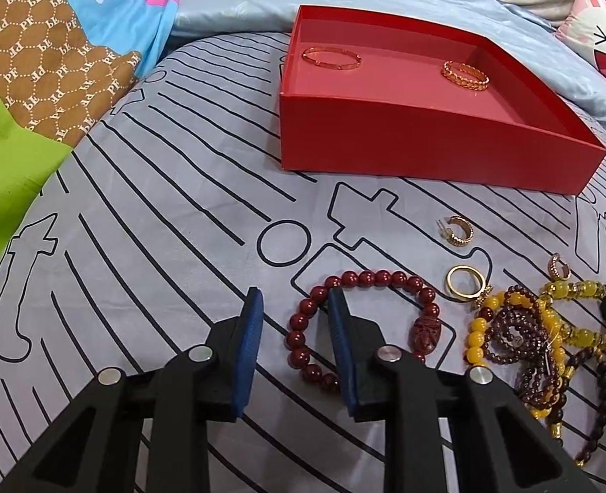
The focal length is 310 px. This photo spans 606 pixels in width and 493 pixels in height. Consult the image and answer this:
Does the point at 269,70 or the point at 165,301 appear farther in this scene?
the point at 269,70

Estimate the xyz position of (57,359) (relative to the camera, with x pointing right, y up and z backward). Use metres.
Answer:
(-0.111, -0.056, -0.101)

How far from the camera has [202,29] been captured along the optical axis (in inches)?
12.09

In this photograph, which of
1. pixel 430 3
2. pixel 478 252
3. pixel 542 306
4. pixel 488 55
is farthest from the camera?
pixel 430 3

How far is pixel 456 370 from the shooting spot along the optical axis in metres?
0.11

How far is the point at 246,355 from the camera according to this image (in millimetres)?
80

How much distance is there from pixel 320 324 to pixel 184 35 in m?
0.39

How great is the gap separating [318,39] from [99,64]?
253 mm

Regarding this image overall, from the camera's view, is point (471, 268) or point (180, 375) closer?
point (180, 375)

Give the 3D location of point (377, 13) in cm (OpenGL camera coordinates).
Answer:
(8.8, 25.8, -26.5)

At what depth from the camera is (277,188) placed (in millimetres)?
166

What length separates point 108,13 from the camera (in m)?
0.24

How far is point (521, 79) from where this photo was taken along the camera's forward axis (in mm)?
222

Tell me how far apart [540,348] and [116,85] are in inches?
15.11

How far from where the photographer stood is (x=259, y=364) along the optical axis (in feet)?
0.37

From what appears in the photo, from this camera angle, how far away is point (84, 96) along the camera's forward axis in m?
0.22

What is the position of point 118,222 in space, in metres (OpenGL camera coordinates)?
(-0.100, 0.011, -0.146)

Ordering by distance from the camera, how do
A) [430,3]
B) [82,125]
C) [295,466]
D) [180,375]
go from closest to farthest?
[180,375]
[295,466]
[82,125]
[430,3]

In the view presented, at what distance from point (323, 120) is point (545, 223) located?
0.530 ft

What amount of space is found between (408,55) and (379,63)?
5.8 centimetres

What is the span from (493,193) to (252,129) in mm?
168

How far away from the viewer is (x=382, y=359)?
2.89 inches

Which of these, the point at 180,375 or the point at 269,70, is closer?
the point at 180,375
